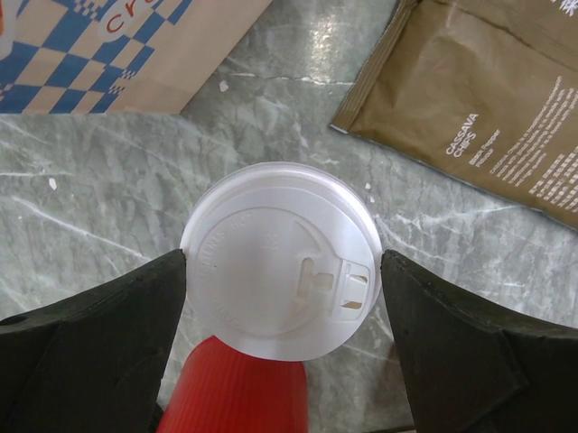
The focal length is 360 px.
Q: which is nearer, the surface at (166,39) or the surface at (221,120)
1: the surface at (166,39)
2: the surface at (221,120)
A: 1
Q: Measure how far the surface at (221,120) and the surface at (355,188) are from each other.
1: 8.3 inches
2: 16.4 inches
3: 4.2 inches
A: 3
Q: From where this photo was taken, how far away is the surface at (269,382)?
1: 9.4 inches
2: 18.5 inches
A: 1
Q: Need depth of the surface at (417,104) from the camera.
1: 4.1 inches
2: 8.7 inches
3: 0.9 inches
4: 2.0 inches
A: 2
